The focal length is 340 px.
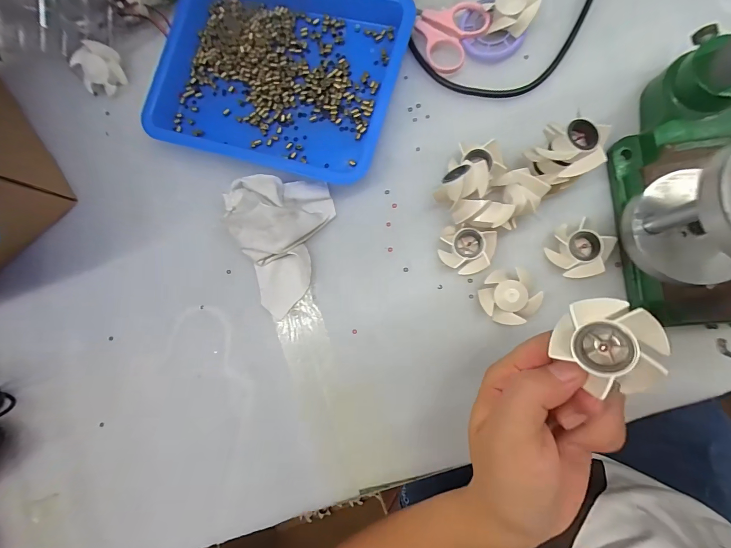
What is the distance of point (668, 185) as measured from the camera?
22.3 centimetres

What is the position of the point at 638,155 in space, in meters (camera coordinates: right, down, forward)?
(0.214, -0.093, 0.264)

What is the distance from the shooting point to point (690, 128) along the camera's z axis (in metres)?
0.25

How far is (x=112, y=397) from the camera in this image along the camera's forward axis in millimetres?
314

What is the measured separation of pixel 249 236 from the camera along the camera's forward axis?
0.28 metres

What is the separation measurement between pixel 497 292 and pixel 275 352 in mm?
191

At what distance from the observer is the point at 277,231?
0.873ft

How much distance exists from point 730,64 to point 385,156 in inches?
9.13

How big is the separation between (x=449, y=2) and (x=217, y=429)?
42.6 cm

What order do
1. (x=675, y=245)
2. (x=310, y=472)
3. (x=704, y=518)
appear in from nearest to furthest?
(x=675, y=245) → (x=310, y=472) → (x=704, y=518)

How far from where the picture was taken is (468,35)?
291mm

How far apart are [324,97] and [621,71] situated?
0.25 m

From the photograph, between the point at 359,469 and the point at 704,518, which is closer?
the point at 359,469

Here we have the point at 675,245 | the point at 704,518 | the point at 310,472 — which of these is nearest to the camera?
the point at 675,245

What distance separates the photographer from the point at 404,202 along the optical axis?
0.963ft

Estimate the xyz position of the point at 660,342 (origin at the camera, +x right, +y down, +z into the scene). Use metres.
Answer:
(0.134, 0.031, 0.153)

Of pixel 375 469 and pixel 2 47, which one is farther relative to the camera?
pixel 2 47

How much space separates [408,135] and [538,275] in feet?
0.53

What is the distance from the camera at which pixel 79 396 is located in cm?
31.7

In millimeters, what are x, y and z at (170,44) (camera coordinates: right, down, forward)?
(-185, -218, 320)

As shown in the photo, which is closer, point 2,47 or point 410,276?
point 410,276

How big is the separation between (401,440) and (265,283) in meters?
0.18

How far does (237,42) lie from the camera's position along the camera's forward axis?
0.32 meters
